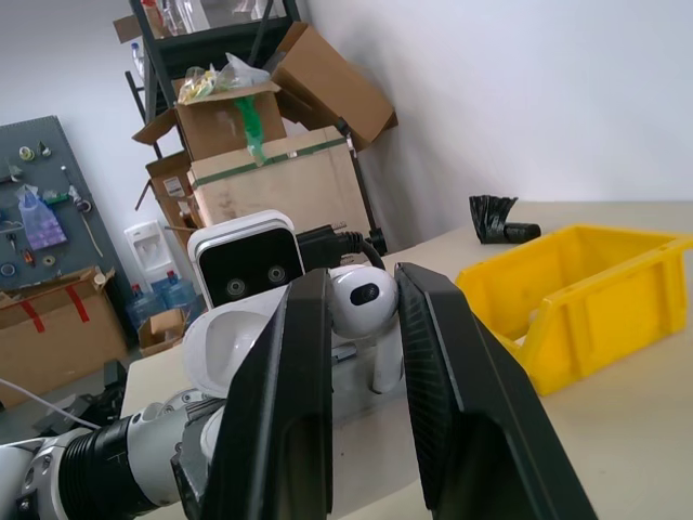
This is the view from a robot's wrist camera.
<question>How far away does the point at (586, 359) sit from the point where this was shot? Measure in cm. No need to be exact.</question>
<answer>32 cm.</answer>
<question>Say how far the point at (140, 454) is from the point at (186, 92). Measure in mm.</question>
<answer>1004 mm.</answer>
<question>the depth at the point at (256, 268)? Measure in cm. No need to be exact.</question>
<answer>19 cm.</answer>
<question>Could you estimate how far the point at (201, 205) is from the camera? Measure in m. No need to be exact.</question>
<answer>1.03 m.</answer>
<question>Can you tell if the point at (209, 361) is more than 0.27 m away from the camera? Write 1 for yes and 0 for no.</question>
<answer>0</answer>
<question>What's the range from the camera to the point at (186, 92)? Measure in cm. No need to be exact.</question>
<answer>104 cm.</answer>
